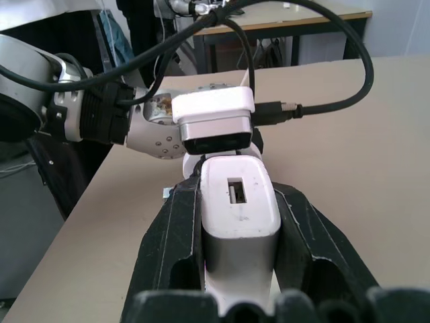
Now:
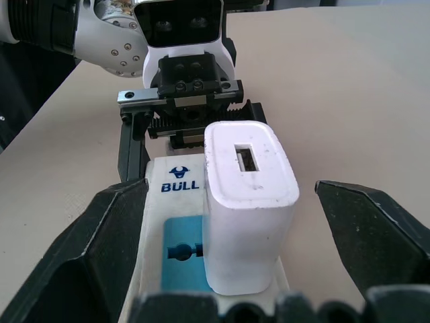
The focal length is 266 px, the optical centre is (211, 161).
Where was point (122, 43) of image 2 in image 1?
[165, 136]
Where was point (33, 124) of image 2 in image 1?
[86, 196]
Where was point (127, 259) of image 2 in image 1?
on the gripper
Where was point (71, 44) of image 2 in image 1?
[123, 138]
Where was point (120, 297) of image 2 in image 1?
on the gripper
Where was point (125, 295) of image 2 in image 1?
on the gripper
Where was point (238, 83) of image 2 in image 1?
hidden
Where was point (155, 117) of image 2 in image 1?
hidden
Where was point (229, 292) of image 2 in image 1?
out of view
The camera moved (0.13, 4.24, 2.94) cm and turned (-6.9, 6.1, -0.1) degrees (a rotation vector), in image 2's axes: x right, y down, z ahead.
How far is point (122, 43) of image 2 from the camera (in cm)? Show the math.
Same point in image 1: (165, 136)
Lens distortion: small
Without the rotation = (165, 136) rotated by (6.9, -6.1, 0.1) degrees = (134, 102)
Disparity in y = 102 - 43 = 59 px
Pixels from centre = 102 - 161 = -59 px
Depth = (focal length * move down - pixels from centre * move ahead) / disparity = (266 * 4.24 - (-59) * 2.94) / 59 = (1127.84 - (-173.46)) / 59 = 1301.3 / 59 = 22.1 cm
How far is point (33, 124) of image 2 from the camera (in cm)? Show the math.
Same point in image 1: (86, 196)
Lens distortion: small
Without the rotation = (86, 196) rotated by (6.9, -6.1, 0.1) degrees = (51, 165)
Disparity in y = 165 - 124 = 41 px
Pixels from centre = 165 - 161 = 4 px
Depth = (focal length * move down - pixels from centre * move ahead) / disparity = (266 * 4.24 - 4 * 2.94) / 41 = (1127.84 - 11.76) / 41 = 1116.08 / 41 = 27.2 cm
